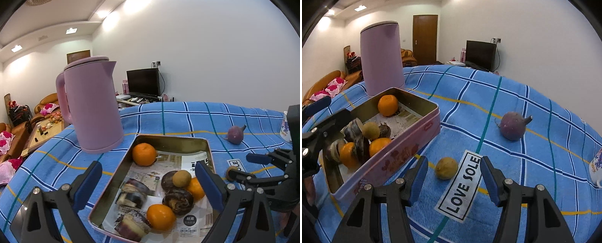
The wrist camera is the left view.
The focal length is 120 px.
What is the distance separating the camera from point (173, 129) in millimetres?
333

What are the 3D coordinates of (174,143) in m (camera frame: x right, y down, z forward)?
(0.052, 0.045, 0.240)

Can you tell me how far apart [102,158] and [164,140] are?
0.491ft

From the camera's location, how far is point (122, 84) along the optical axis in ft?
7.846

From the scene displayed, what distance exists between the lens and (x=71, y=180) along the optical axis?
0.179 meters

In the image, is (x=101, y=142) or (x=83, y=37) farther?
(x=83, y=37)

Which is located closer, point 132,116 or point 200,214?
point 200,214

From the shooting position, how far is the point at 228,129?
1.015 feet

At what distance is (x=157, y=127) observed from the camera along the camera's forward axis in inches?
13.71

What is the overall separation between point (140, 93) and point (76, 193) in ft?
6.806

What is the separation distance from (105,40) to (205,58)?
2.767 metres

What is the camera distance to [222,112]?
0.351 metres

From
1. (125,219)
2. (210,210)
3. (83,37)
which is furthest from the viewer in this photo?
(83,37)

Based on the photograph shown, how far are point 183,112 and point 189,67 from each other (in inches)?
51.11

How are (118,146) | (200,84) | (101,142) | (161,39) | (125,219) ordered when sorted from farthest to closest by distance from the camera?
(161,39) → (200,84) → (118,146) → (101,142) → (125,219)

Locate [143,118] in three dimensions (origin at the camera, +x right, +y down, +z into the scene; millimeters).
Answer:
(-22, -8, 373)

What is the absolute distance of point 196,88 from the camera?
55.97 inches

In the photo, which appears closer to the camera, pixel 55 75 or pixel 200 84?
pixel 200 84

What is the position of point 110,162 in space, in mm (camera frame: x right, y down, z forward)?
(-88, 89, 240)

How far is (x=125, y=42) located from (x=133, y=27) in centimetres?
39.3

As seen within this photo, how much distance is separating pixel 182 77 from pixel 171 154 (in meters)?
1.497

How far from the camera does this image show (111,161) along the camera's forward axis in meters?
0.241

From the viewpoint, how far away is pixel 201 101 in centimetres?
143.4
